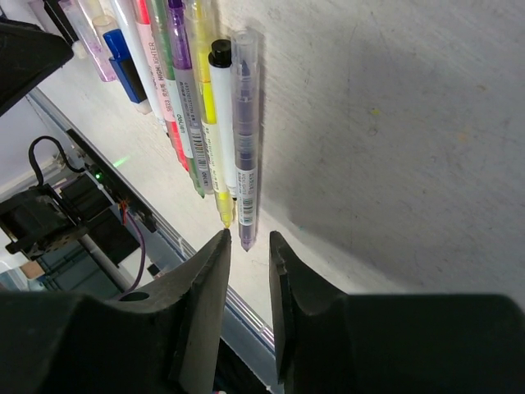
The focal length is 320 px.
Say which of the blue cap seen at (x=116, y=41) and the yellow pen seen at (x=199, y=16) is closer to the gripper's fingertips.
The yellow pen

Is the purple pen seen at (x=184, y=77) left or right of the robot hand?
Left

if the hand moves 1 cm straight ahead, does it still fall short of the purple pen seen at (x=184, y=77)
(yes/no)
Yes

